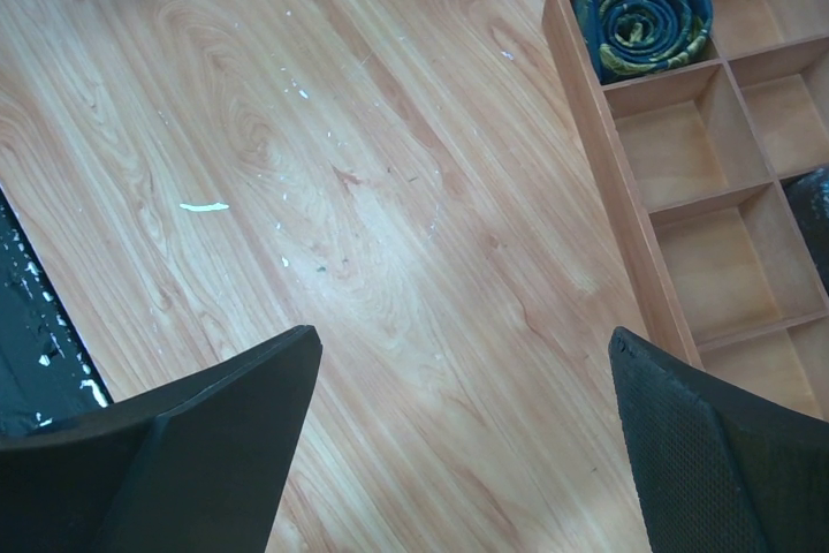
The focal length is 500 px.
Relative to the end effector, the small white scrap near (215, 206) falls on the left.
The small white scrap near (215, 206) lies ahead of the gripper tips, along the gripper axis, by 174mm.
Looking through the camera, the wooden box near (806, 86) is about 357mm away.
